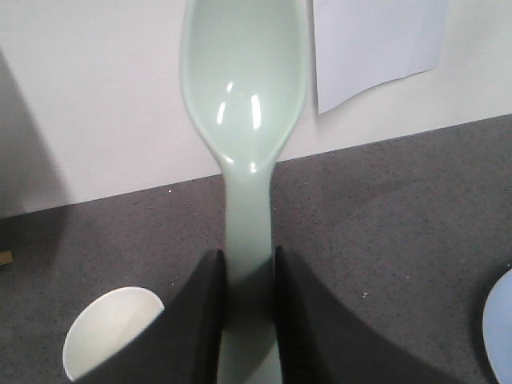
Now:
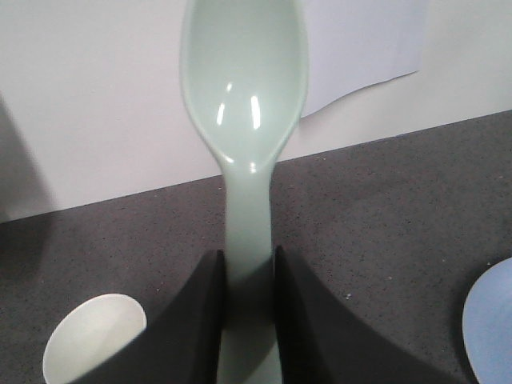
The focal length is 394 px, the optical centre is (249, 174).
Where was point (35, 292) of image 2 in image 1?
[51, 284]
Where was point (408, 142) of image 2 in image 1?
[425, 141]
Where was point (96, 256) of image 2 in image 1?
[111, 250]
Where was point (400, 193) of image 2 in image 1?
[417, 192]
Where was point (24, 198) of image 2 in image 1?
[39, 191]
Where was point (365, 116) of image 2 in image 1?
[382, 114]
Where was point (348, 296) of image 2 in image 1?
[364, 295]
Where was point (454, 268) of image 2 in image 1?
[473, 268]
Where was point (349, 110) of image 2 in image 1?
[366, 107]
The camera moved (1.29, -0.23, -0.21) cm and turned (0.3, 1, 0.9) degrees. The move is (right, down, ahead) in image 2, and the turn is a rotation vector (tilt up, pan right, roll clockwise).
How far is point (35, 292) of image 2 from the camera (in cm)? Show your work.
Same point in image 1: (51, 284)
Lens distortion: small
Corrected for the turn = (51, 284) rotated by (-0.3, -1, -0.9) degrees = (44, 290)
Parallax in x = 44 - 35 = 9 px, too small to triangulate
Estimated depth ≈ 55.6 cm
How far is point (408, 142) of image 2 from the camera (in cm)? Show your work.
Same point in image 1: (425, 141)
Lens distortion: small
Corrected for the turn = (425, 141) rotated by (-0.3, -1, -0.9) degrees = (416, 141)
Parallax in x = 416 - 408 = 8 px, too small to triangulate
Estimated depth ≈ 66.8 cm
